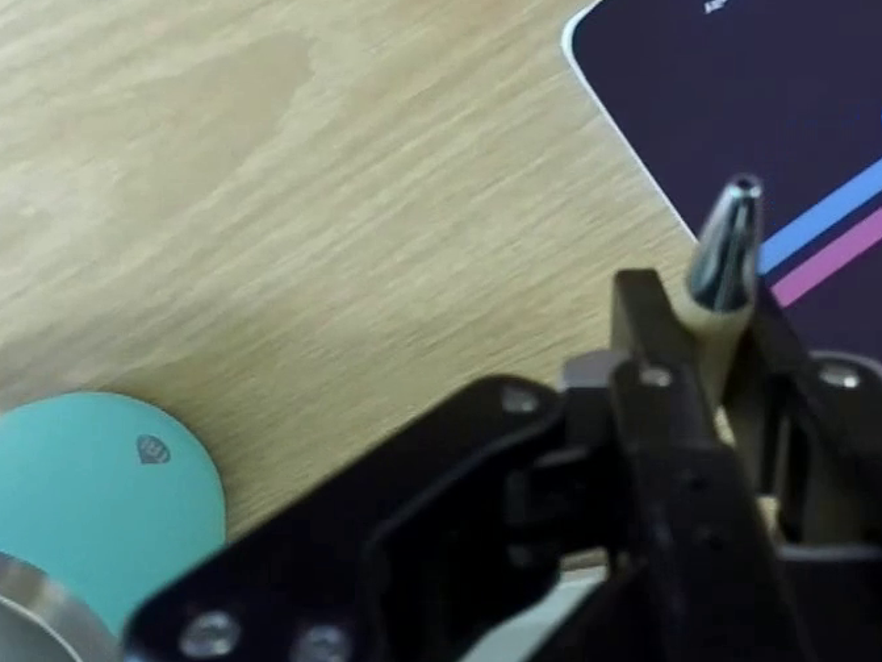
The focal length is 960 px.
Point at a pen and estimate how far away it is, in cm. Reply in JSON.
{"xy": [713, 311], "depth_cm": 14.4}
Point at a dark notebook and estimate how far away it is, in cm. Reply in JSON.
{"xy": [835, 51], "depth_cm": 29.6}
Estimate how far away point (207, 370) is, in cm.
31.3
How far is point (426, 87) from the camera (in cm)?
29.8
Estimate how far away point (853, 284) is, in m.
0.313
